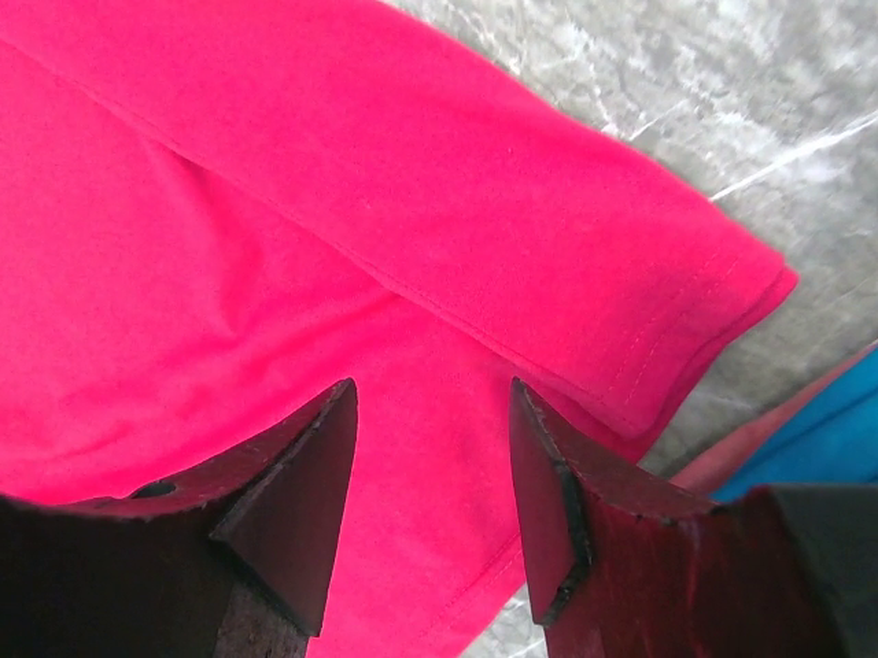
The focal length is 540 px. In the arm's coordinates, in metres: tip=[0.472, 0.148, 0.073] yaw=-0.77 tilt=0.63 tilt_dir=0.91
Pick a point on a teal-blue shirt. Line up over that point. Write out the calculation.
Teal-blue shirt: pixel (822, 437)
Going straight down, the gripper lands at: (447, 345)
Error right in the image ≈ 0.114 m
Error up in the image ≈ -0.015 m
Image right, in the arm's axes = (cos(yaw), sin(yaw)) = (cos(-0.77), sin(-0.77)) = (0.718, -0.696)
Image up, in the arm's axes = (-sin(yaw), cos(yaw)) = (0.696, 0.718)
Move = error right · image right + error up · image up = 0.114 · (0.718, -0.696) + (-0.015) · (0.696, 0.718) = (0.071, -0.090) m
Target = tip + move = (0.472, 0.148) + (0.071, -0.090) = (0.543, 0.058) m
Distance to move = √(0.071² + (-0.090)²) = 0.115 m
Lined up to begin with (within 0.02 m)? 0.115 ≥ 0.02, so no
